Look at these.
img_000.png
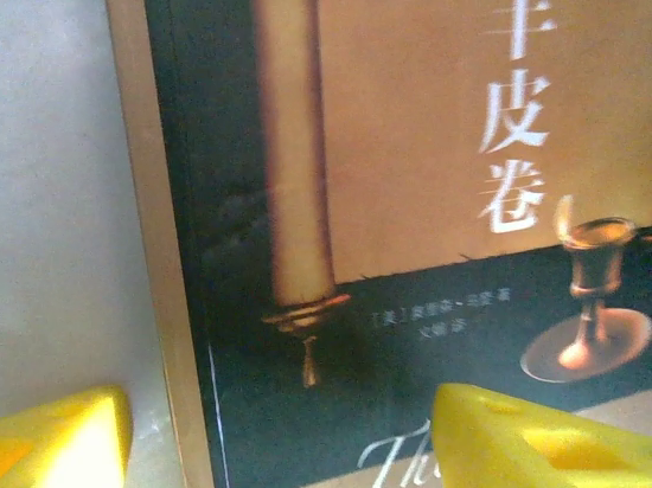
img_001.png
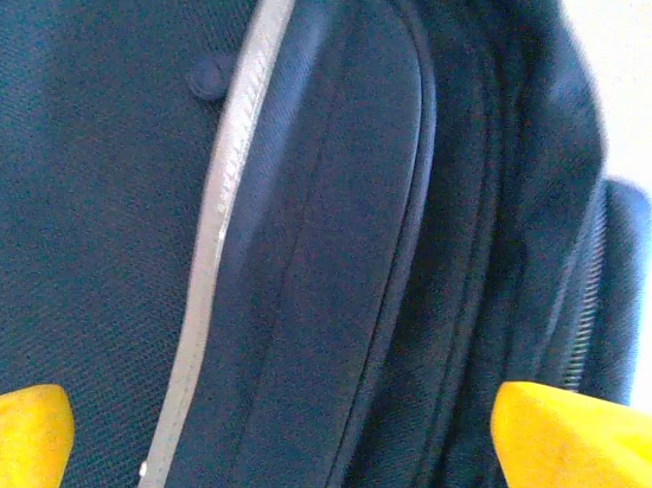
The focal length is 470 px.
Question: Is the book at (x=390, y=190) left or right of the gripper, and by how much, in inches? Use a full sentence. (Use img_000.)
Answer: To be in line with the book at (x=390, y=190), the fingertips should slide 0.8 inches to the right.

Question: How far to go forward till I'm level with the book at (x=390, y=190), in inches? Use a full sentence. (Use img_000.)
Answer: Along where the gripper points, the separation between its tips and the book at (x=390, y=190) is 0.5 inches.

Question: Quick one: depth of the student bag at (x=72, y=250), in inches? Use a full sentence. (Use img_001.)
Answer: The distance from the camera to the student bag at (x=72, y=250) is 6.4 inches.

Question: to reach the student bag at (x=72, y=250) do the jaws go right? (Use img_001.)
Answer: No.

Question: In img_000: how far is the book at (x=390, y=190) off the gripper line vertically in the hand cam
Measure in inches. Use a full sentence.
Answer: To line the gripper up with the book at (x=390, y=190) in its own frame, it must move 1.7 inches up.

